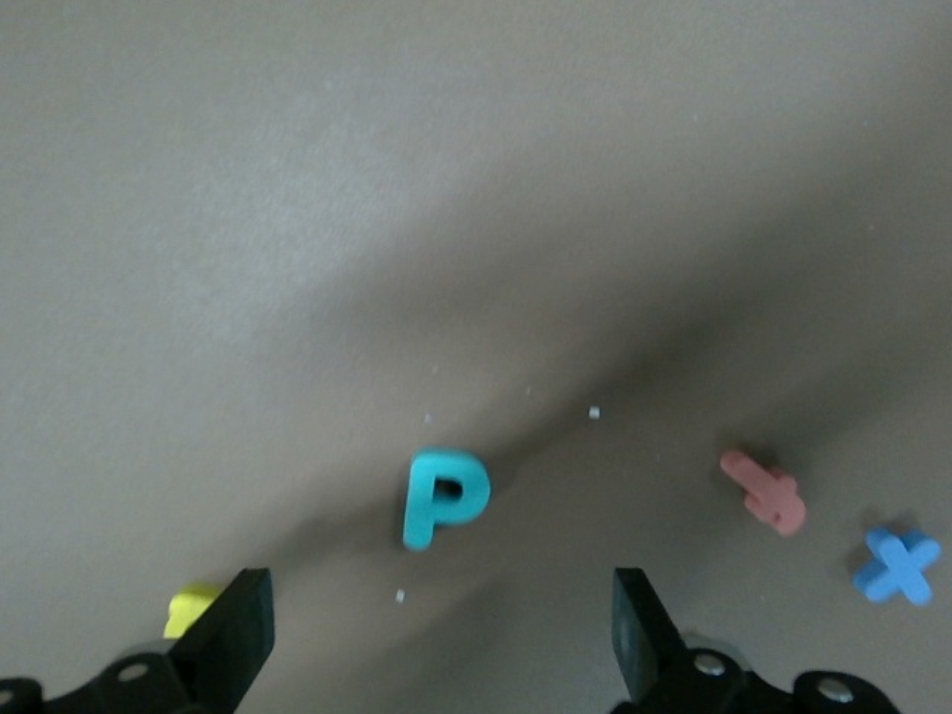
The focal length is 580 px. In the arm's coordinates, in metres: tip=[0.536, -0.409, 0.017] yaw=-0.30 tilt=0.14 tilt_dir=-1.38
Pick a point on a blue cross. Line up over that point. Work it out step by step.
Blue cross: at (903, 557)
Where the gripper would land: (443, 533)
Error right in the picture ≈ 0.163 m
Error up in the picture ≈ -0.017 m
Picture right, in the arm's axes = (cos(yaw), sin(yaw)) = (cos(-0.30), sin(-0.30)) = (0.955, -0.296)
Picture up, in the arm's axes = (-sin(yaw), cos(yaw)) = (0.296, 0.955)
Move = error right × picture right + error up × picture up = 0.163 × (0.955, -0.296) + (-0.017) × (0.296, 0.955) = (0.151, -0.064) m
Goal = tip + move = (0.536, -0.409) + (0.151, -0.064) = (0.687, -0.473) m
Length of the move = √(0.151² + (-0.064)²) = 0.164 m
Lined up before moving (within 0.02 m)? 0.164 ≥ 0.02, so no
